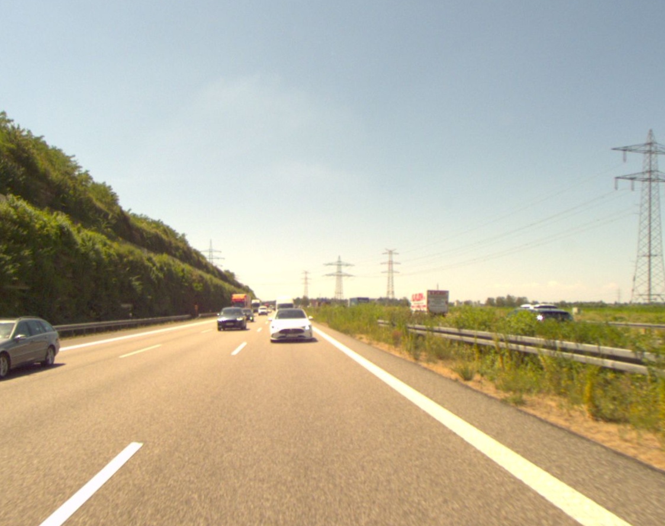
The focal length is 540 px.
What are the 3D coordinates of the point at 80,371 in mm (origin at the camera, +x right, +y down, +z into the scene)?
(-6992, 2980, 13975)

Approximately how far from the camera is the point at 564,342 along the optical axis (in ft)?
32.8

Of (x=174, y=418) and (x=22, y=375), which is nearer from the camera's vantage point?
(x=174, y=418)

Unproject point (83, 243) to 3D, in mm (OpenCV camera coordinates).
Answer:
(-20681, -1629, 42694)

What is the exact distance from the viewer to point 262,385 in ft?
36.5

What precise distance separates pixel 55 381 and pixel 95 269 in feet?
116

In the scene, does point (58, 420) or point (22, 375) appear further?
point (22, 375)

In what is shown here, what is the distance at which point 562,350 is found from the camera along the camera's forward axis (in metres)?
9.72

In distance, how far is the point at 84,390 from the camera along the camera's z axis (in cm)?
1059

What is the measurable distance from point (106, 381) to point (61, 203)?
46396 mm

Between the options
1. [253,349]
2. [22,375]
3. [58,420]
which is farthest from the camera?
[253,349]

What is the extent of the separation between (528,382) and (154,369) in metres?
9.34

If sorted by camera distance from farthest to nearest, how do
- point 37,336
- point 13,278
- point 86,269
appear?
point 86,269 → point 13,278 → point 37,336

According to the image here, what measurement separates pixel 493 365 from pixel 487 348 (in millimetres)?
423

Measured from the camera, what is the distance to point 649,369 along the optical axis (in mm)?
7291

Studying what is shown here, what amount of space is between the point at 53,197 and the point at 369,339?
4214cm

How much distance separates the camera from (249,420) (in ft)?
25.1

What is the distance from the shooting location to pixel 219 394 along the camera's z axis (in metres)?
9.93

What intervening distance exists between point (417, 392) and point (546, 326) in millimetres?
2740

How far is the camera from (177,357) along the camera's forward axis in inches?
685

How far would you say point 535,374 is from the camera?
1093cm

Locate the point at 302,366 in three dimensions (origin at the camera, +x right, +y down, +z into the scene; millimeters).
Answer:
(-884, 2824, 14396)

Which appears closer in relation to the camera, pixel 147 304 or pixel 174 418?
pixel 174 418
